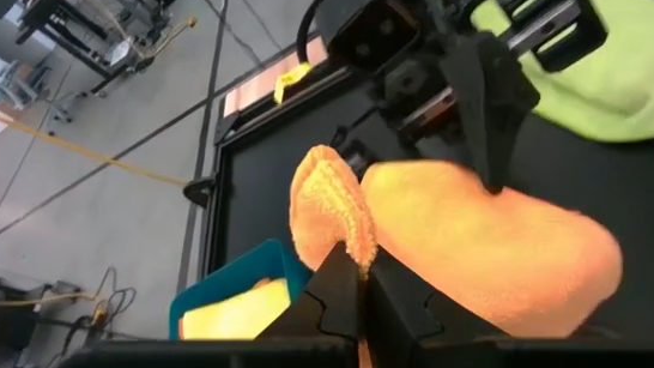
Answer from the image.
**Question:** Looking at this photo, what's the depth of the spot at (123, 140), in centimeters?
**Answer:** About 338.0cm.

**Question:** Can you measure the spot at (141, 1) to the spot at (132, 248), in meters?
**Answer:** About 3.281m.

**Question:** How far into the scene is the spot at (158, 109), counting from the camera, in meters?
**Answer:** About 3.307m.

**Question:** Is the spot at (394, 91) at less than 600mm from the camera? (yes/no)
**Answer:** Yes.

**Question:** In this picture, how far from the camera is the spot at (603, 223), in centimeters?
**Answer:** About 33.4cm.

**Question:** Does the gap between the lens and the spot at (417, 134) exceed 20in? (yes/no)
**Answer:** No.

